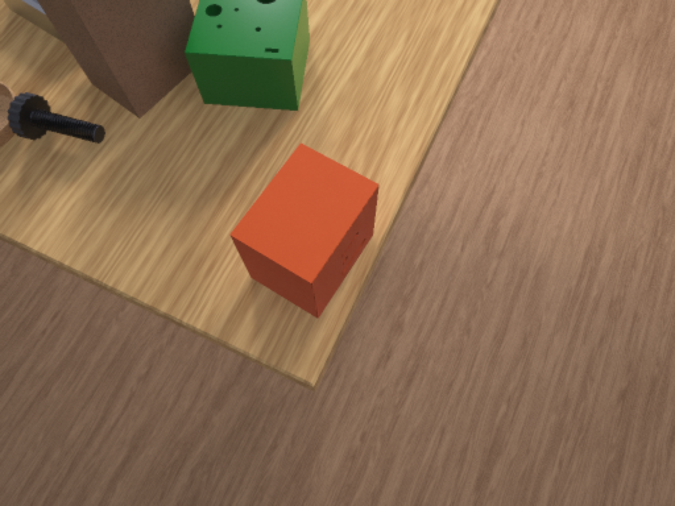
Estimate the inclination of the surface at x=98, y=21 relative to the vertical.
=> 0 degrees
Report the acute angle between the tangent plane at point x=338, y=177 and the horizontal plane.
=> 0 degrees
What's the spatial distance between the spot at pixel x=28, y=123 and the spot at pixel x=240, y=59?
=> 0.19 m
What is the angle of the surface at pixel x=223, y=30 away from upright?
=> 88 degrees
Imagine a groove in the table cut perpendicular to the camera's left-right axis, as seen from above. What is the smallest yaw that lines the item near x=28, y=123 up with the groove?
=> 71 degrees
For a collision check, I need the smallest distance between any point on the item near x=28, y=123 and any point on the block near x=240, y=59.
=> 0.09 m
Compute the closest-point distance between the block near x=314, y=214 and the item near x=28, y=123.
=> 0.17 m
